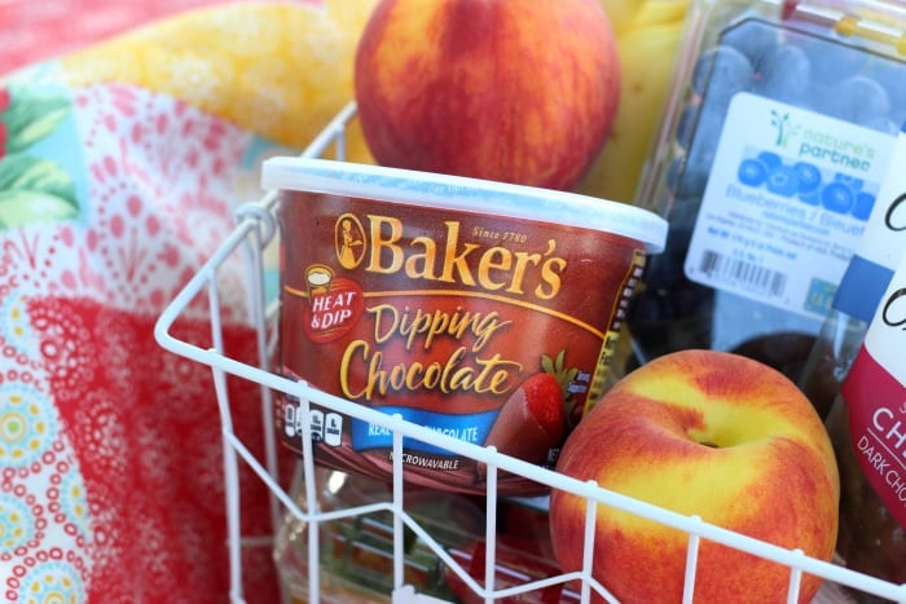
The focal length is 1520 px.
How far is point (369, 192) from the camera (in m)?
0.407
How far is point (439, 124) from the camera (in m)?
0.474
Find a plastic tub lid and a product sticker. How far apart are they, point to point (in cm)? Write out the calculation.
Plastic tub lid: pixel (464, 195), depth ≈ 40.2 cm
Product sticker: pixel (786, 204), depth ≈ 47.6 cm
Offset across the image ≈ 10.1 cm
Depth offset = 47.6 - 40.2 = 7.4 cm
Straight-line distance = √(offset across the image² + depth offset²) = √(10.1² + 7.4²) = 12.5 cm
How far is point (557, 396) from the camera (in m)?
0.431
